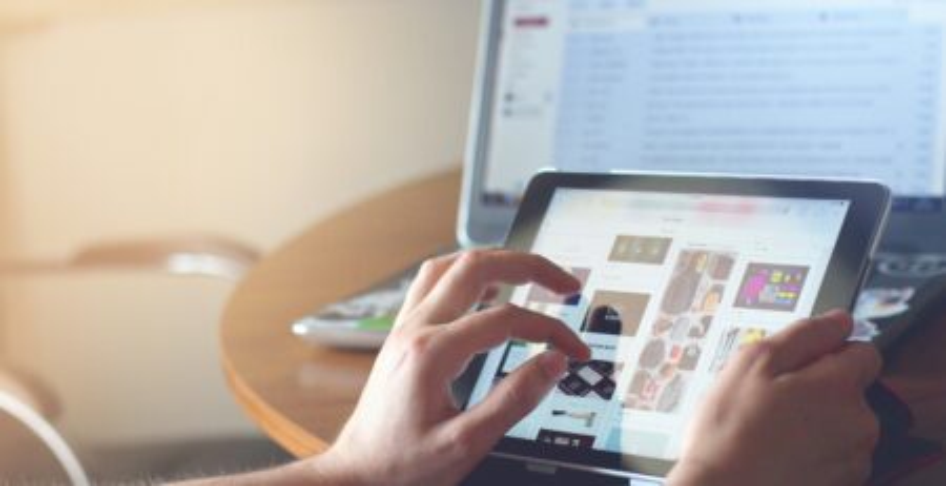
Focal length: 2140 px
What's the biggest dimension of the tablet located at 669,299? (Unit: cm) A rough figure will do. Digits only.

22

